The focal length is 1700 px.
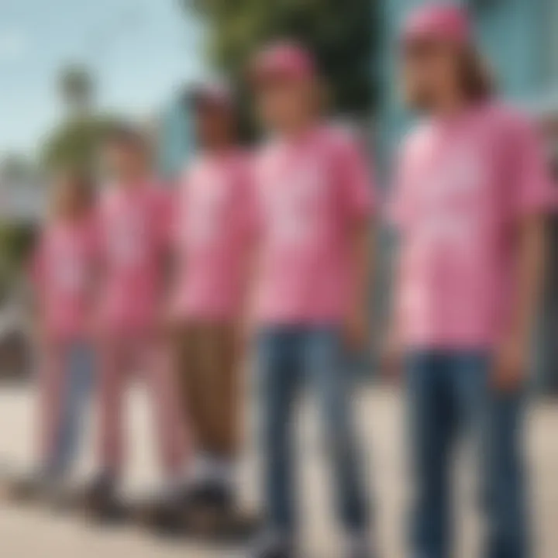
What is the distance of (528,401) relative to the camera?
3.60 meters

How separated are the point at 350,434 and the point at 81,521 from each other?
1.49m

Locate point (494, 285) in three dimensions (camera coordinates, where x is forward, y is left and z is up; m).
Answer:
(3.49, -0.44, -0.01)

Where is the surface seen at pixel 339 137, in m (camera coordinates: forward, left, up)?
(4.13, -0.15, 0.34)

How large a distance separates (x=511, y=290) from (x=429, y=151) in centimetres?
34

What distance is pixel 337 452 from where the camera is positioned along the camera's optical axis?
13.4 feet

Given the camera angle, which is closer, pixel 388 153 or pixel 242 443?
pixel 242 443

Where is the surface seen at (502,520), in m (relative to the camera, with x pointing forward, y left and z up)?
(3.46, -0.46, -0.49)

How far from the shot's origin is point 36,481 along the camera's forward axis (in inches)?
234

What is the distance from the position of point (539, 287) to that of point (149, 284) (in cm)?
191

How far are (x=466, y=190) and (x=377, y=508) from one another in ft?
4.24

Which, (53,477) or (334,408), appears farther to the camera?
(53,477)

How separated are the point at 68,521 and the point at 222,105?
5.01 ft

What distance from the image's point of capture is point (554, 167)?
33.5 feet

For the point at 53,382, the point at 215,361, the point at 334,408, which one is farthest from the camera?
the point at 53,382

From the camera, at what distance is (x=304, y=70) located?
4.07 m

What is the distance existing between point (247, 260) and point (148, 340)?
77 cm

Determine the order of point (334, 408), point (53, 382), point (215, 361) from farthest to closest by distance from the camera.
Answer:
point (53, 382) → point (215, 361) → point (334, 408)

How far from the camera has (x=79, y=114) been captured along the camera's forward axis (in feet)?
16.1

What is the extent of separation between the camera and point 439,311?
3506 millimetres

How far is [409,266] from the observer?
142 inches

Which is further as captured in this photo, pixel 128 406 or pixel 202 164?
pixel 128 406

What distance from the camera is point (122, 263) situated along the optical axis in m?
5.13
